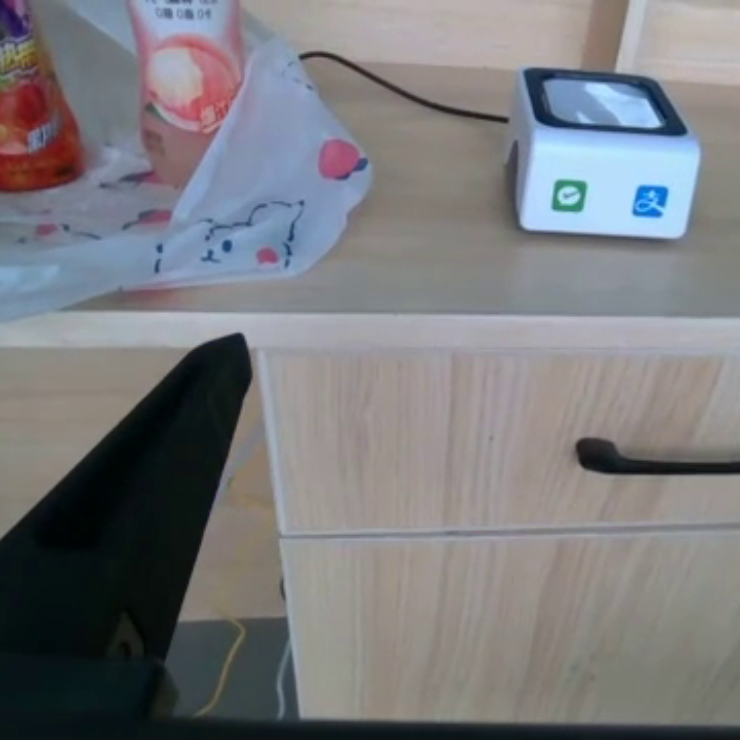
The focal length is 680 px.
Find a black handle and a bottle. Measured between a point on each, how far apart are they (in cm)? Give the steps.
Black handle: at (601, 459), depth: about 36.4 cm
Bottle: at (186, 31), depth: about 34.7 cm
Gap in the image plane: about 31.1 cm
Depth gap = 36.4 - 34.7 = 1.7 cm
Total distance = sqrt(gap in the image plane^2 + depth gap^2) = sqrt(31.1^2 + 1.7^2) = 31.1 cm
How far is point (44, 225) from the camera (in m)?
0.35
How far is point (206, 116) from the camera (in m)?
0.37
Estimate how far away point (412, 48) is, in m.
0.70
